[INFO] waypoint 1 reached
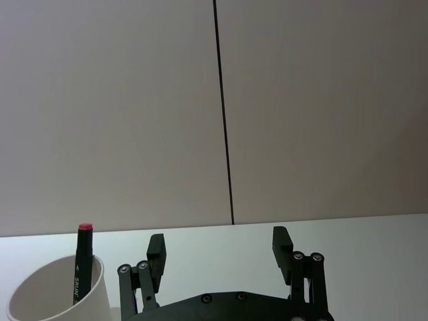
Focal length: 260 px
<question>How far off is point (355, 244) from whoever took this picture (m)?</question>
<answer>0.438</answer>
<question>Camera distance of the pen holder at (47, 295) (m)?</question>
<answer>0.298</answer>
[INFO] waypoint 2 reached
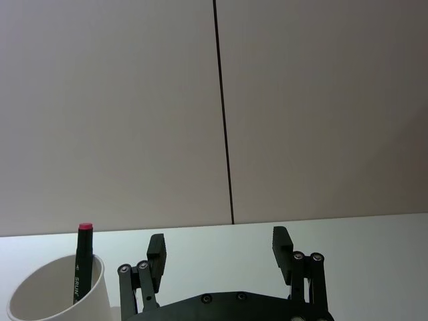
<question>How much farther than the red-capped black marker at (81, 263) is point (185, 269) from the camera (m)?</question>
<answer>0.135</answer>
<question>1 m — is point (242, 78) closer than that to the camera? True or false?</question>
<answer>true</answer>
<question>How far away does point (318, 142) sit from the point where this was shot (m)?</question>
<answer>0.438</answer>
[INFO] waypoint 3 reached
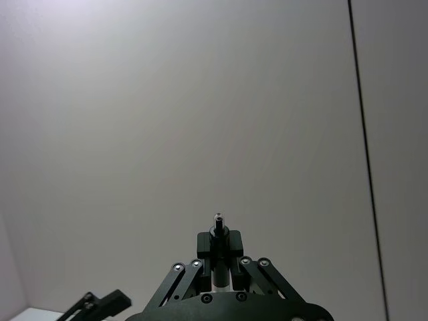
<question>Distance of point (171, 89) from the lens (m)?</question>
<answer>0.494</answer>
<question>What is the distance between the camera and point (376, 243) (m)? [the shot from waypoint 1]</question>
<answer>0.435</answer>
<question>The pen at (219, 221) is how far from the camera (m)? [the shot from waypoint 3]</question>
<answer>0.159</answer>
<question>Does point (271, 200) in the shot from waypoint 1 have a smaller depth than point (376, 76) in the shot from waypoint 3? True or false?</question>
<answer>false</answer>
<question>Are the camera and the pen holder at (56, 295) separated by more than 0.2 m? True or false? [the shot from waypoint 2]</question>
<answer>true</answer>
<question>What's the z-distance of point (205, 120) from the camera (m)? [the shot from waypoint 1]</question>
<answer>0.436</answer>
